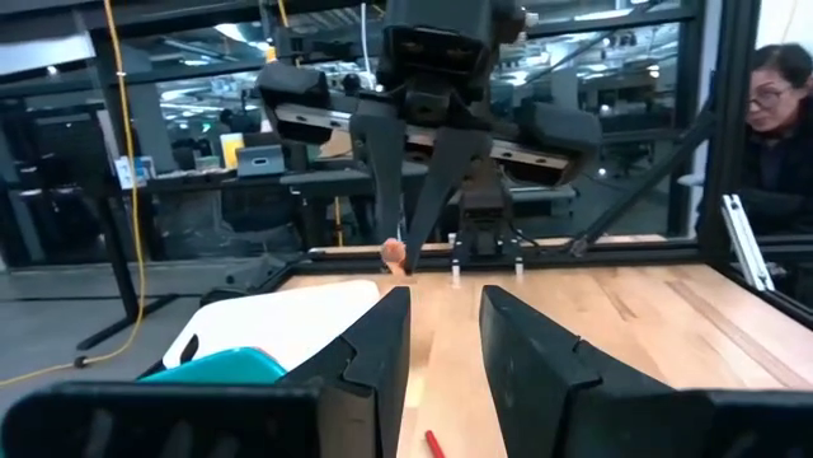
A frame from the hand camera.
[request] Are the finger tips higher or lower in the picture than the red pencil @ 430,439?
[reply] higher
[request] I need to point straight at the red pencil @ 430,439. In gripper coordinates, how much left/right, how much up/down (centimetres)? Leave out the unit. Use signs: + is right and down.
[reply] [0.6, 22.3]
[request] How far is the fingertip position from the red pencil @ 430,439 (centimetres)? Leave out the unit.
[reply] 27.9
